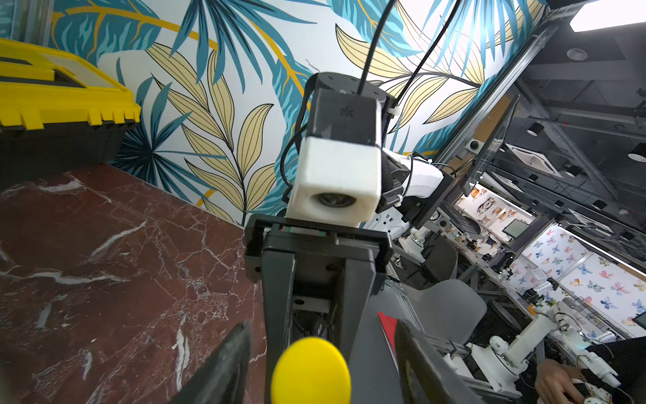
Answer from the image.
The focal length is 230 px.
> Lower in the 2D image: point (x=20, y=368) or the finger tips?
point (x=20, y=368)
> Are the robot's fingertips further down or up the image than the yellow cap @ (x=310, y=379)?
up
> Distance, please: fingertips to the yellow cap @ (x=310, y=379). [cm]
2.4 cm
